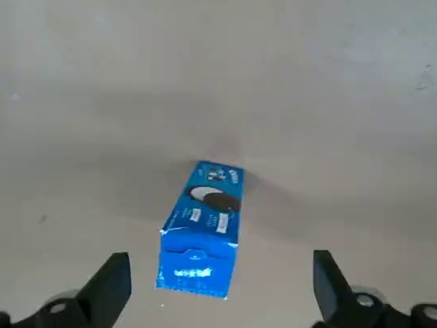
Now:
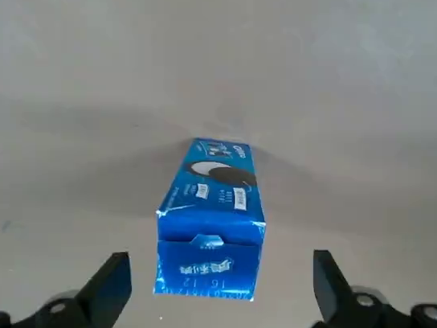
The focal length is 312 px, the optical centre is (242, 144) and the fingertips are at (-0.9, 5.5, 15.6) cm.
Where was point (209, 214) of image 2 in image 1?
[197, 234]
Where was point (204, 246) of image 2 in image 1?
[192, 257]
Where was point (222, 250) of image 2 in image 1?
[205, 261]
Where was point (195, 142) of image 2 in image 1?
[198, 166]
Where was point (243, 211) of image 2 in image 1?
[222, 234]
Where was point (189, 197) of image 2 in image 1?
[185, 220]
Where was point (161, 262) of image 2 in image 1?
[161, 265]
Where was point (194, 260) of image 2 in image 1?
[185, 266]
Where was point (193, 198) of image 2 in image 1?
[187, 220]
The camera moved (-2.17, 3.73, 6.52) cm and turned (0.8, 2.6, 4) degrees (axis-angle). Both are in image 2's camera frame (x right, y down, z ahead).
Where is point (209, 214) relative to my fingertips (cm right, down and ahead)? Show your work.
In image 1: (197, 234)
Lens distortion: small
Corrected for the turn = (197, 234) rotated by (-0.8, -2.6, -4) degrees = (189, 243)
Disparity in y = 243 - 214 = 29 px
Pixels from centre = 243 - 144 = 99 px
Depth = (focal length * move down - pixels from centre * move ahead) / disparity = (312 * 3.73 - 99 * 6.52) / 29 = (1163.76 - 645.48) / 29 = 518.28 / 29 = 17.9 cm
Right of the camera = (x - centre x) * depth / focal length = (209 - 242) * 17.9 / 312 = -1.9 cm
Down from the camera = (y - centre y) * depth / focal length = (214 - 144) * 17.9 / 312 = 4.0 cm
Offset = (right, down, depth) - fingertips = (-1.9, 4.0, 17.9) - (-0.9, 5.5, 15.6) = (-1.0, -1.5, 2.3) cm
Is that point where the fingertips would close? no
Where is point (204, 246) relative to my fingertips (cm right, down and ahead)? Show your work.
In image 1: (192, 257)
Lens distortion: small
Corrected for the turn = (192, 257) rotated by (-0.8, -2.6, -4) degrees = (185, 267)
Disparity in y = 267 - 246 = 21 px
Pixels from centre = 267 - 144 = 123 px
Depth = (focal length * move down - pixels from centre * move ahead) / disparity = (312 * 3.73 - 123 * 6.52) / 21 = (1163.76 - 801.96) / 21 = 361.8 / 21 = 17.2 cm
Right of the camera = (x - centre x) * depth / focal length = (204 - 242) * 17.2 / 312 = -2.1 cm
Down from the camera = (y - centre y) * depth / focal length = (246 - 144) * 17.2 / 312 = 5.6 cm
Offset = (right, down, depth) - fingertips = (-2.1, 5.6, 17.2) - (-0.9, 5.5, 15.6) = (-1.2, 0.1, 1.6) cm
Is that point where the fingertips would close? maybe
